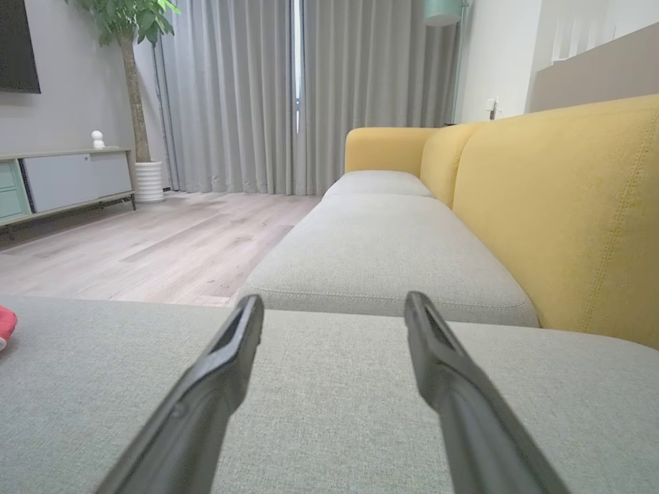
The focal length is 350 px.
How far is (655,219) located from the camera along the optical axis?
0.477 meters

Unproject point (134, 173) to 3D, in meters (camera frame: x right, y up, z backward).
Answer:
(-1.560, 0.582, -2.866)

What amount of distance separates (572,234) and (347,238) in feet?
1.447

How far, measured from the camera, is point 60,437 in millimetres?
251

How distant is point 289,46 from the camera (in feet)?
11.203

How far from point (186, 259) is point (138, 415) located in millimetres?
1610

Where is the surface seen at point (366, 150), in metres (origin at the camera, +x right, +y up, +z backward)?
(0.281, 0.721, -2.742)

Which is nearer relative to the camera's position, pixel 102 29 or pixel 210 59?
pixel 102 29

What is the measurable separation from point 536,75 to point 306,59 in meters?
2.378

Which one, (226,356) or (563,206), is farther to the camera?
(563,206)

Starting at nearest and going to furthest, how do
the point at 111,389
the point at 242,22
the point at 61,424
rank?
the point at 61,424 < the point at 111,389 < the point at 242,22

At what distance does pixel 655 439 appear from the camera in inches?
10.74

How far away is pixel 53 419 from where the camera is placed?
0.876 ft

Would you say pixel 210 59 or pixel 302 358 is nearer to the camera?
pixel 302 358

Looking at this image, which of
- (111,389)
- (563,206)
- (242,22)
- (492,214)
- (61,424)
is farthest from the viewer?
(242,22)

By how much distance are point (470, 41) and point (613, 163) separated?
2.759 m

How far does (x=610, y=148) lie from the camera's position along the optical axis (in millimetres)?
526

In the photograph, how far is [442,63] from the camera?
327.9 cm

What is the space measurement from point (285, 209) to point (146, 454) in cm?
297.7

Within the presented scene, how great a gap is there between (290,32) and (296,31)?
0.181ft

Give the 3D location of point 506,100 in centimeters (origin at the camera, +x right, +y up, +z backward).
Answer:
(90.9, 74.9, -186.7)

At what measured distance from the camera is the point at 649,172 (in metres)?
0.475

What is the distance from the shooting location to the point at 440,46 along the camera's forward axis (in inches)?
127.80
